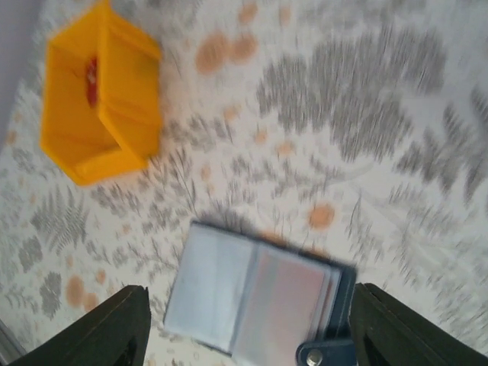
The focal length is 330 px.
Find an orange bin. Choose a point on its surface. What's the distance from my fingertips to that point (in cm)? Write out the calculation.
Where the fingertips would meet: pixel (253, 302), depth ≈ 9.5 cm
Orange bin: pixel (96, 131), depth ≈ 41.9 cm
Ahead = object depth − fingertip depth = 41.9 − 9.5 = 32.4 cm
Right of the fingertips ≈ -19.5 cm
Down from the fingertips ≈ -10.4 cm
Total distance = √(ahead² + right² + down²) = √(32.4² + (-19.5)² + (-10.4)²) = 39.2 cm
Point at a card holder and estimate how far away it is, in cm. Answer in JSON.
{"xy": [260, 299], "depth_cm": 26.9}
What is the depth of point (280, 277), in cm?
26.4
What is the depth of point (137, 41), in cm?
36.0
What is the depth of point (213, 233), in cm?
30.2
